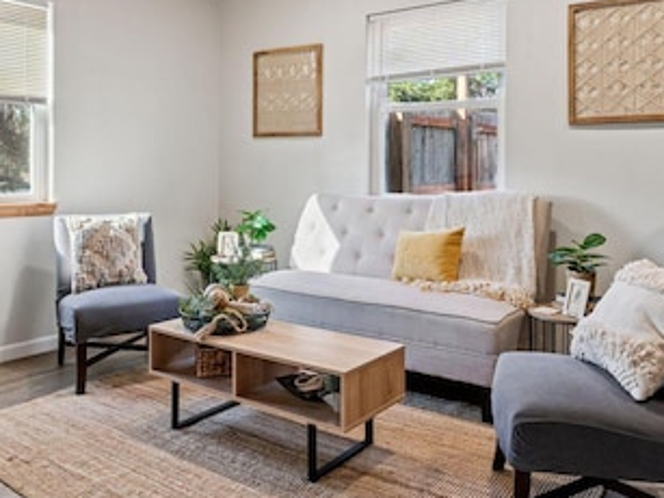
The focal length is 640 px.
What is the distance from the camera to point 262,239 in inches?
185

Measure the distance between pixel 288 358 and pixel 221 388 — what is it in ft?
1.39

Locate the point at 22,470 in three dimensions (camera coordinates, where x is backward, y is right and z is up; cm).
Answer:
(-258, -119, -84)

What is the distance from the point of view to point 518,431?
1945 millimetres

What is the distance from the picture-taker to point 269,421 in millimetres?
3085

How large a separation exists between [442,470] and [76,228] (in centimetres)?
241

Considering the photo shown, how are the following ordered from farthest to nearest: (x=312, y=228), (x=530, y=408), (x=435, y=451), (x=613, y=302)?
(x=312, y=228) > (x=435, y=451) > (x=613, y=302) > (x=530, y=408)

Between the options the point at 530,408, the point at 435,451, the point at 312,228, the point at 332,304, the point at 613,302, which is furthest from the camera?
the point at 312,228

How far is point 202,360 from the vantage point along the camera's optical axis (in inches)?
113

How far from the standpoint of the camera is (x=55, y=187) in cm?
410

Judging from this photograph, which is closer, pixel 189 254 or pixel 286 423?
pixel 286 423

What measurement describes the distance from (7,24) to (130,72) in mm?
888

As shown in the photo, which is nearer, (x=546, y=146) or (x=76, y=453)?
(x=76, y=453)

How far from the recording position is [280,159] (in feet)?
16.1

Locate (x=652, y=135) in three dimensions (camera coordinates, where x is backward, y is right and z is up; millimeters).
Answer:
(-3356, 1685, 609)

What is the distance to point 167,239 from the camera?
193 inches

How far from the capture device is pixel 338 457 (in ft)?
8.74

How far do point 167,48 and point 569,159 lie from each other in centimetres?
299

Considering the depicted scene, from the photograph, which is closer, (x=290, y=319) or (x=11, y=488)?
(x=11, y=488)

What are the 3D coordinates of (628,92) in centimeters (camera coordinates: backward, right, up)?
(-339, 159, 85)

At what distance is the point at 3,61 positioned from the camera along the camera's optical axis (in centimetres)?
380

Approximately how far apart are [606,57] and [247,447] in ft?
8.88

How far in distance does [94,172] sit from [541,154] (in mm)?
2903
